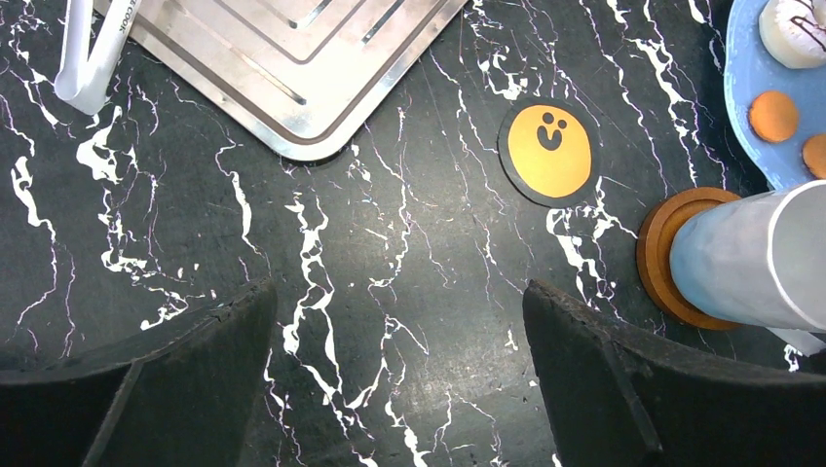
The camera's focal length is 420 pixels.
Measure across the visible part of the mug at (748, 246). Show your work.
Actual span ≈ 8.1 cm
Endpoints: (748, 197), (748, 324)
Span in the image = 324 − 197 = 127 px
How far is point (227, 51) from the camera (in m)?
0.319
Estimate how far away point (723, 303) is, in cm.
27.0
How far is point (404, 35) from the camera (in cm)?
33.1
